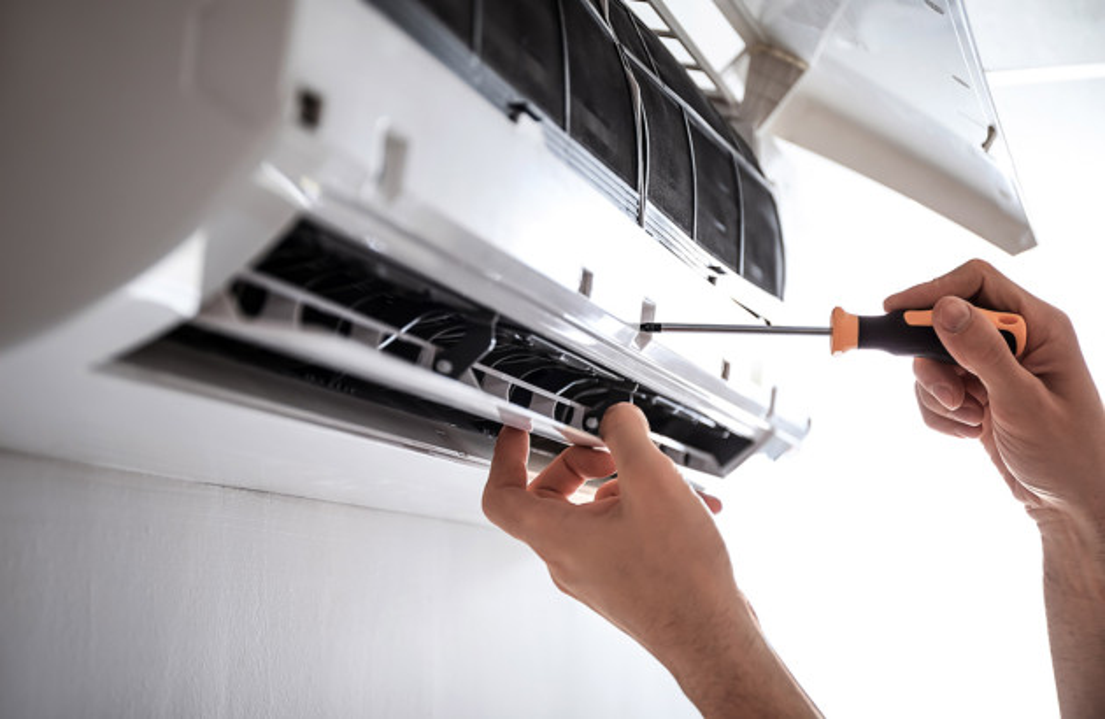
depth of the air conditioner air vent at (x=413, y=356)
[A] 46 centimeters [B] 70 centimeters
B
Give an estimate of the overall length of the screwdriver at (x=876, y=332).
[A] 5 centimeters [B] 10 centimeters [C] 20 centimeters [D] 2 centimeters
C
For this image, determine the depth of the screwdriver metal shaft at (x=737, y=328).
[A] 77 centimeters [B] 114 centimeters [C] 170 centimeters
A
what length is the screwdriver metal shaft at (x=737, y=328)
[A] 3 centimeters [B] 5 centimeters [C] 10 centimeters
C
Estimate how far the screwdriver metal shaft at (x=737, y=328) lies from the air conditioner air vent at (x=413, y=356) in the physical scene.
[A] 12 centimeters [B] 26 centimeters [C] 18 centimeters [D] 8 centimeters
C
Compute the depth of the screwdriver at (x=876, y=332) in camera coordinates.
[A] 76 centimeters [B] 49 centimeters
A
